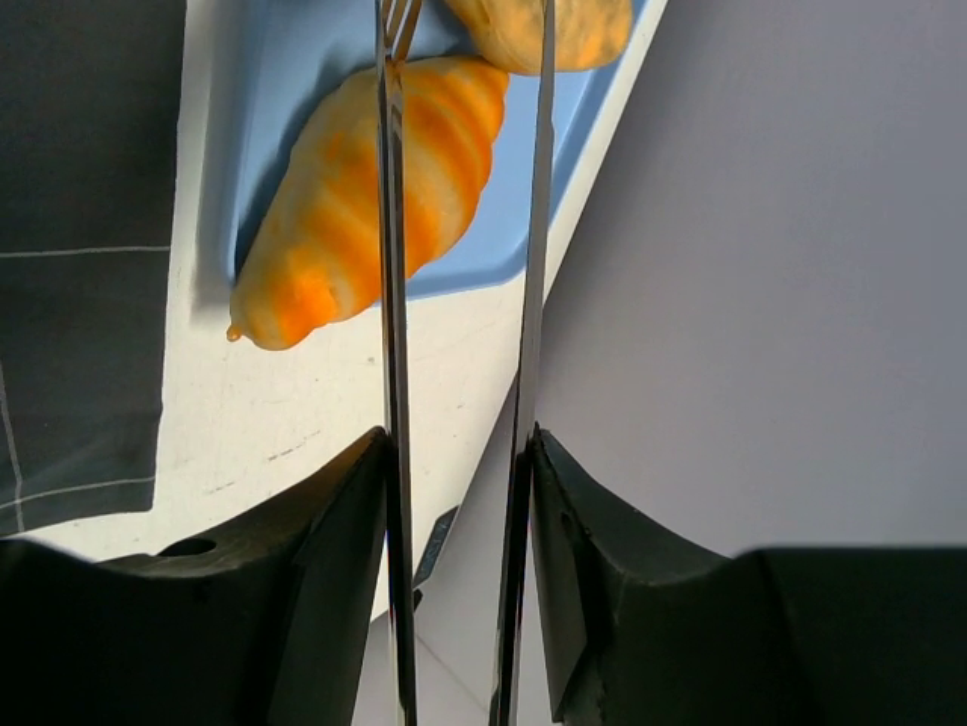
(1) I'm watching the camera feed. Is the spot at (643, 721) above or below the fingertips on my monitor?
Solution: Below
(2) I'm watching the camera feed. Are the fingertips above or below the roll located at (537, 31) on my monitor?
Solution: Below
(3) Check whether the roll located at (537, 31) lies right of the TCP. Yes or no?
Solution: Yes
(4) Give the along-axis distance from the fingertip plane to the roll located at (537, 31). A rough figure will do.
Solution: 161 mm
